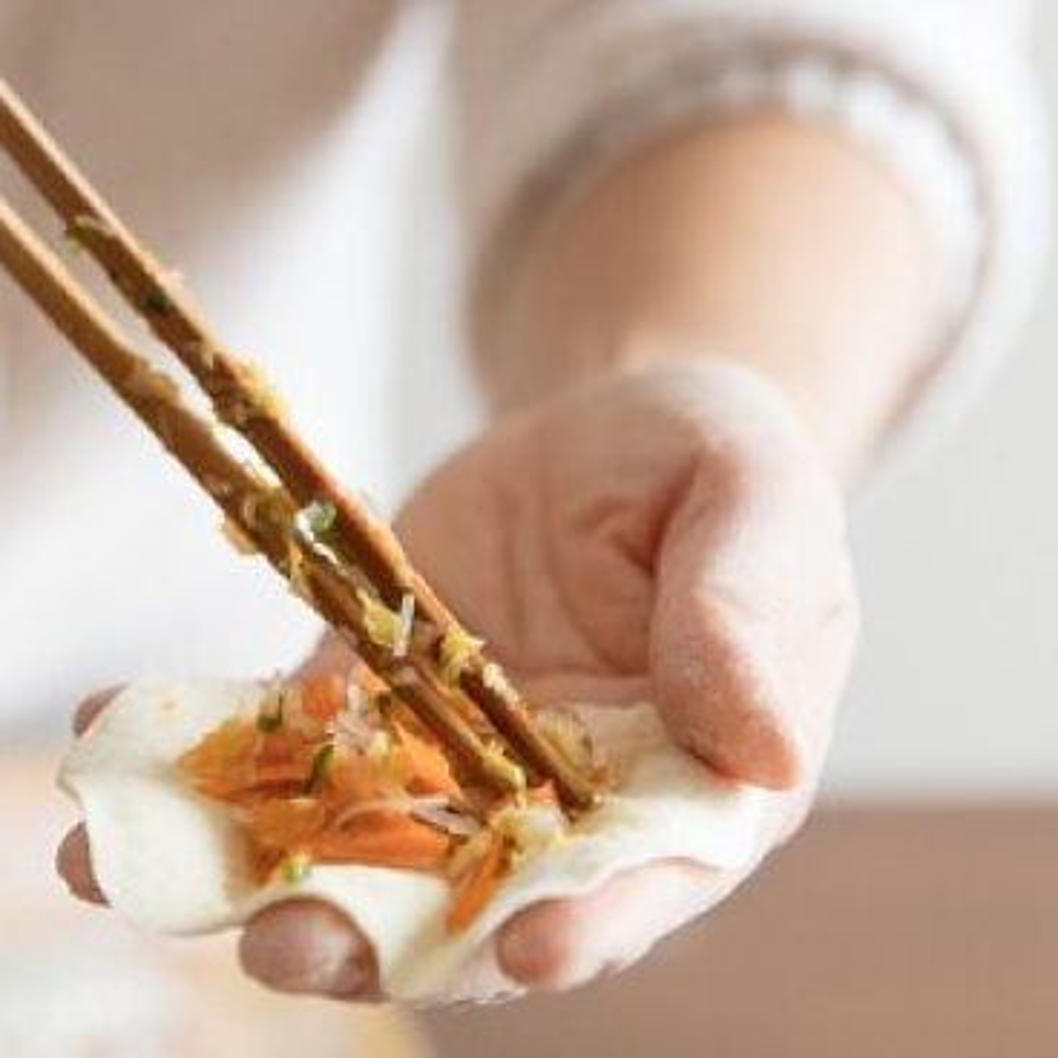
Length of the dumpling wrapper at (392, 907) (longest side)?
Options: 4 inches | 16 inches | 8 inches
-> 4 inches
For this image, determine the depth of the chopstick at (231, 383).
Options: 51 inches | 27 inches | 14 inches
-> 27 inches
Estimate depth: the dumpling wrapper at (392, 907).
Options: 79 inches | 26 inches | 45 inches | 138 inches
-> 26 inches
